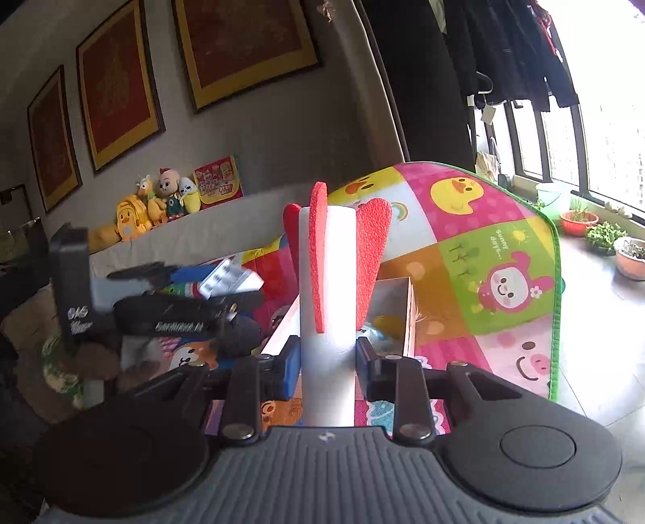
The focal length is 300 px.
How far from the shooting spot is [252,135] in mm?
1306

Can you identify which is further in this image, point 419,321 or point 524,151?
point 524,151

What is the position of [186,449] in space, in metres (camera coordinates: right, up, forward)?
(-0.027, -0.035, 0.047)

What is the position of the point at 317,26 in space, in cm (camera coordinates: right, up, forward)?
(-3.8, 113.4, 105.6)

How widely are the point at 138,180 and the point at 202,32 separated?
0.933 m

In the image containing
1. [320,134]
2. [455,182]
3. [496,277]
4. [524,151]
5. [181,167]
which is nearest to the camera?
[496,277]

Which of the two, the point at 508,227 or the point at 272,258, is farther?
the point at 272,258

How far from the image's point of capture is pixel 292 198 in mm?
1189

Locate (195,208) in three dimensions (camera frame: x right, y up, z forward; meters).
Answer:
(-0.682, 0.325, 1.441)

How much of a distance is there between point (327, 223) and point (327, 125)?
129.0 cm

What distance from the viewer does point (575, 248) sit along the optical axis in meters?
1.429

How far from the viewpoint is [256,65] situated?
3.806 ft

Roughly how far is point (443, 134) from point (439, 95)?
0.146 metres

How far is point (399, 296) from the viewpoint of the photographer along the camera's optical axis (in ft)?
1.619

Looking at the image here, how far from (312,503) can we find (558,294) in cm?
53.0

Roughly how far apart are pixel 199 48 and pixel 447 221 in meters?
1.513

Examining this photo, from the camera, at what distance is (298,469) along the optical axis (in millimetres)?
46

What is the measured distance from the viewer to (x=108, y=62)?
1.174 m

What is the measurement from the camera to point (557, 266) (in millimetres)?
416

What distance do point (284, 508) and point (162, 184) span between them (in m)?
1.678

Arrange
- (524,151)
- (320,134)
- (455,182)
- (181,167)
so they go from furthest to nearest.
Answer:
(524,151) → (181,167) → (320,134) → (455,182)

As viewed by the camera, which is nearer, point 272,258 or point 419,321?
point 419,321

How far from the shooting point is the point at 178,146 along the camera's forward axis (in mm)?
1373
